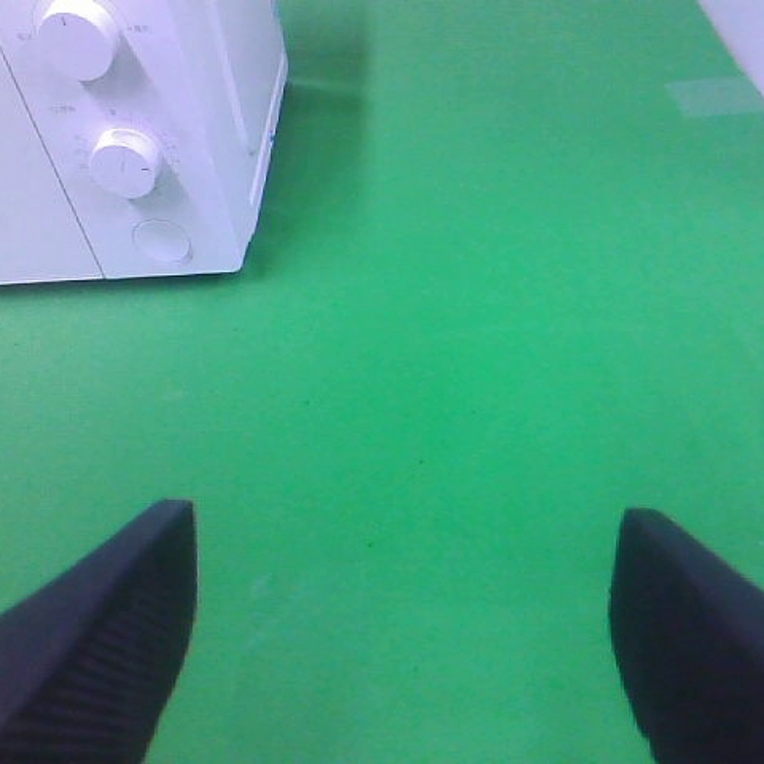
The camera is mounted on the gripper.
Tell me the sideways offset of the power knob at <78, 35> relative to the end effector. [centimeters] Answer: Left by 15.4cm
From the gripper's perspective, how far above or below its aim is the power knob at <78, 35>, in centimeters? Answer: Up by 7.7cm
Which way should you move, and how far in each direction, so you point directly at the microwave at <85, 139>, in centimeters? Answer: Left by 17.4cm, up by 2.4cm
